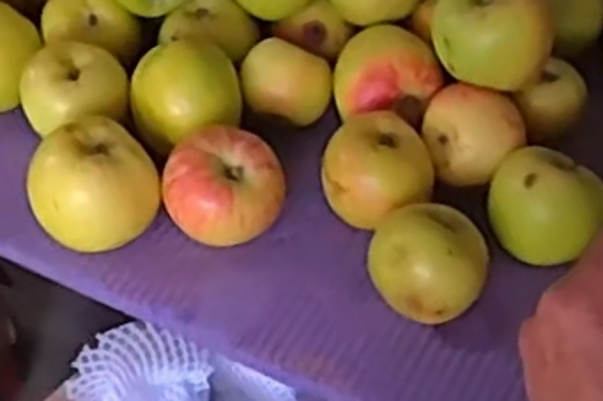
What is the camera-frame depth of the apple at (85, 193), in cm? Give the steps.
Opposite edges: (93, 115), (93, 254)
True size across the line of sight: about 7.8 cm
Size in pixels = 254 - 115 = 139 px
Focal length: about 1020 px
Depth = focal length * true size / size in pixels = 1020 * 7.8 / 139 = 57.2 cm
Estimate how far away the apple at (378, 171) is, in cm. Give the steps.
Opposite edges: (371, 112), (371, 231)
True size across the line of sight: about 6.8 cm
Size in pixels = 231 - 112 = 119 px
Depth = focal length * true size / size in pixels = 1020 * 6.8 / 119 = 58.3 cm
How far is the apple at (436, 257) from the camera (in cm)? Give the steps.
Opposite edges: (366, 264), (490, 264)
True size across the line of sight: about 6.5 cm
Size in pixels = 490 - 366 = 124 px
Depth = focal length * true size / size in pixels = 1020 * 6.5 / 124 = 53.5 cm
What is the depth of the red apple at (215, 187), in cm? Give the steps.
Opposite edges: (160, 187), (286, 187)
True size across the line of sight: about 7.0 cm
Size in pixels = 286 - 160 = 126 px
Depth = focal length * true size / size in pixels = 1020 * 7.0 / 126 = 56.7 cm
